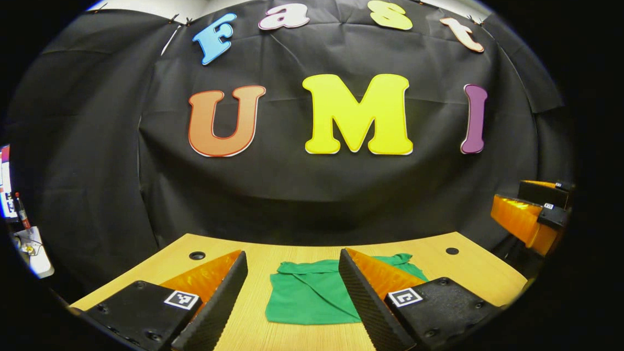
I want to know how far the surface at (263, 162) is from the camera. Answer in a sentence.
The z-distance from the camera to the surface at (263, 162) is 0.551 m.
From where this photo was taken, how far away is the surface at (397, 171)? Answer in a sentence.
Looking through the camera, the surface at (397, 171) is about 0.551 m away.
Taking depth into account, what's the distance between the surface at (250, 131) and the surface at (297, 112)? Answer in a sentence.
In the real scene, the surface at (250, 131) and the surface at (297, 112) are separated by 0.173 m, point to point.
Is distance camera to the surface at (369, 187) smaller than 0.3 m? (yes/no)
No
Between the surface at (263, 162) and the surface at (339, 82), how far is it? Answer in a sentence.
Measured point to point, the surface at (339, 82) and the surface at (263, 162) are 0.402 m apart.
